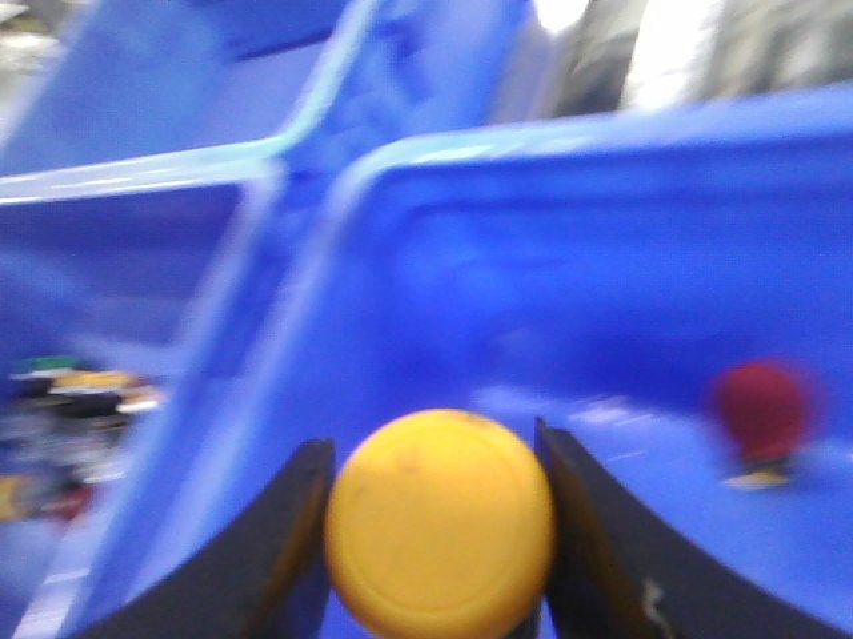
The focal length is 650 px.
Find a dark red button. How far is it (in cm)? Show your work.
Pixel: (759, 408)
Edges: (759, 361), (774, 484)
Apparent size = √((774 - 759)² + (484 - 361)²) = 124 px
Real size ≈ 5.2 cm
Depth = focal length × real size / apparent size = 650 × 5.2 / 124 = 27.3 cm
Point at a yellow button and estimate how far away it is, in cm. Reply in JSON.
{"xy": [439, 522], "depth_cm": 9.2}
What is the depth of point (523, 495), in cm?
9.3
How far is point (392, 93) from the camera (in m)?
0.400
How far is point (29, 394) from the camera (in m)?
0.529
